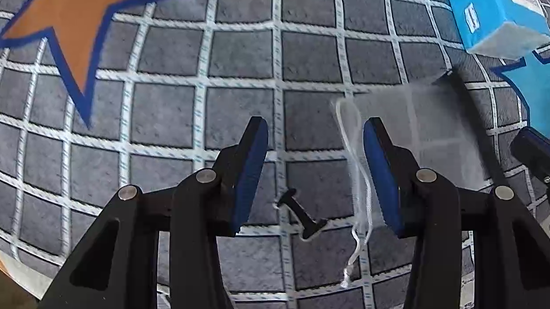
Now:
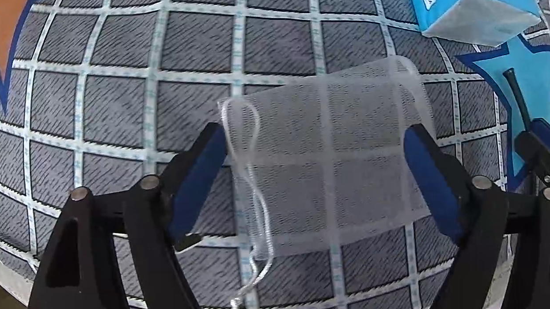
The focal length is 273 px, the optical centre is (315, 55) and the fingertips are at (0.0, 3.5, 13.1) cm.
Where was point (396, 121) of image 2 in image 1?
[456, 119]
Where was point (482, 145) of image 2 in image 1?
[511, 136]
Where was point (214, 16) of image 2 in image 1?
[320, 36]
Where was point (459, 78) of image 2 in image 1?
[493, 85]
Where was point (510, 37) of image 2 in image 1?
[527, 52]
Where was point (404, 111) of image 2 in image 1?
[460, 111]
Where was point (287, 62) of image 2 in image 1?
[381, 74]
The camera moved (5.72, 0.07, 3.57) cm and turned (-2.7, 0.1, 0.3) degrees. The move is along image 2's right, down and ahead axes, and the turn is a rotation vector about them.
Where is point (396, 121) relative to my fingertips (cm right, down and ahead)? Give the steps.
In image 1: (456, 119)
Lens distortion: too large to triangulate
Depth by eye ≈ 14.0 cm
Right of the camera ≈ 4.3 cm
Down from the camera ≈ 3.6 cm
Offset = (right, down, depth) − fingertips = (4.3, 3.6, 14.0) − (0.0, 3.5, 13.1) = (4.3, 0.1, 0.9) cm
Would the fingertips close on that exact spot? maybe
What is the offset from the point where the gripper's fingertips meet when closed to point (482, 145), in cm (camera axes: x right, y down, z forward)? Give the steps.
In image 1: (511, 136)
Lens distortion: too large to triangulate
Depth by eye ≈ 15.0 cm
Right of the camera ≈ 11.1 cm
Down from the camera ≈ 6.0 cm
Offset = (right, down, depth) − fingertips = (11.1, 6.0, 15.0) − (0.0, 3.5, 13.1) = (11.1, 2.5, 1.9) cm
Would the fingertips close on that exact spot? no
